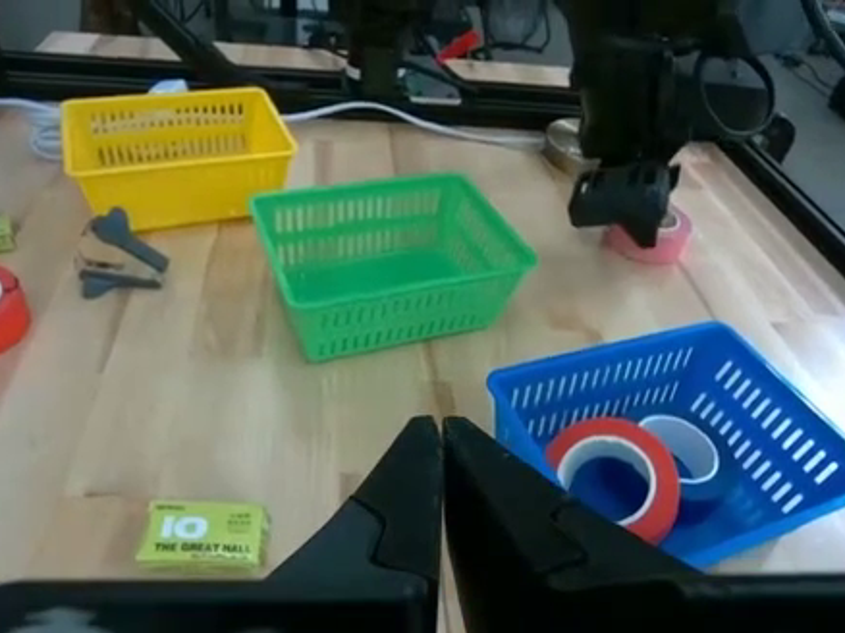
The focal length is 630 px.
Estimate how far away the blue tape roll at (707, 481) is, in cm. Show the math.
Actual size ≈ 5.2 cm
Edge pixels: (671, 415), (711, 512)
Apparent size = √((711 - 671)² + (512 - 415)²) = 105 px
Distance = focal length · actual size / apparent size = 630 · 5.2 / 105 = 31.2 cm
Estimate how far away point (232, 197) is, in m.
0.456
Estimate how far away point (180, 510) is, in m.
0.282
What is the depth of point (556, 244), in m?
0.494
